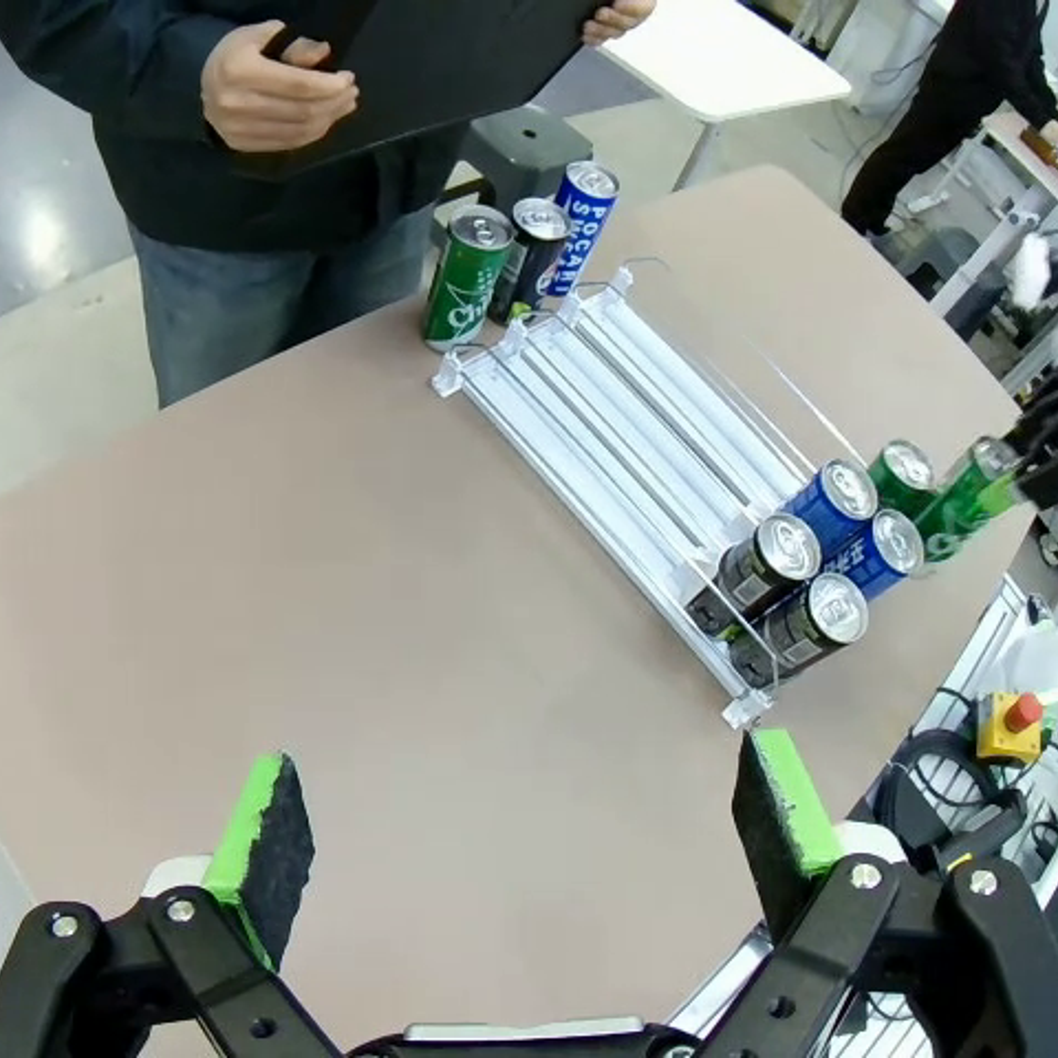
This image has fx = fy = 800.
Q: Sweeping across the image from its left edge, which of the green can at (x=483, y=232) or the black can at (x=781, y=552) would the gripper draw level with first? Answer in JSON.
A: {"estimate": "the green can"}
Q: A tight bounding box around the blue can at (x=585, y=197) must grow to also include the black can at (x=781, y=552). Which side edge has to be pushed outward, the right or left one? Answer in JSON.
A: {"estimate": "right"}
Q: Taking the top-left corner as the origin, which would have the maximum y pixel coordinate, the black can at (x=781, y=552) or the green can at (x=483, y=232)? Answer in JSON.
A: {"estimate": "the black can"}
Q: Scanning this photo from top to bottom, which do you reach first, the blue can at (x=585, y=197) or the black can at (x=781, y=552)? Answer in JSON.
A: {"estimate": "the blue can"}
